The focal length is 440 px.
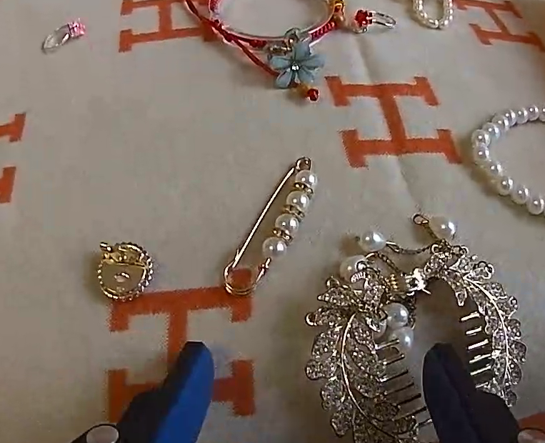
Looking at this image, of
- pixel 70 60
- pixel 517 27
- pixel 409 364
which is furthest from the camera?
pixel 517 27

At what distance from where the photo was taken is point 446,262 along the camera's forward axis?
136 millimetres

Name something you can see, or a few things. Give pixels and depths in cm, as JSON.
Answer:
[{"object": "rhinestone leaf hair comb", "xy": [403, 339], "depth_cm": 12.8}]

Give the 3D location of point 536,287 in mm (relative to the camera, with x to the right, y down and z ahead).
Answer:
(94, 23, 136)

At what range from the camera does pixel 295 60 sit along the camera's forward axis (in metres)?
0.165

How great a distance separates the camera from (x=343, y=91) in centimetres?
17.1

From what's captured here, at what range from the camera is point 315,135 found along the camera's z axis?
0.528 ft

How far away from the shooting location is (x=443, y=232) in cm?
14.2

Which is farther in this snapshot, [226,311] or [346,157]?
[346,157]

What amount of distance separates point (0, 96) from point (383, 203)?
0.176 meters

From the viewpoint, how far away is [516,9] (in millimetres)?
209

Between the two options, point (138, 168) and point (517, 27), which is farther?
point (517, 27)

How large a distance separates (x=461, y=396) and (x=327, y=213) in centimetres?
7.8

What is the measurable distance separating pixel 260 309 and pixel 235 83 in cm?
9.2

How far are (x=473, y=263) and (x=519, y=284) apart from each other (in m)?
0.020

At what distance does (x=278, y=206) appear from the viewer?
5.81 inches

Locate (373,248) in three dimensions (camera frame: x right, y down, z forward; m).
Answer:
(0.033, 0.009, 0.140)

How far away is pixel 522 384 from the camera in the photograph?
12.2 cm
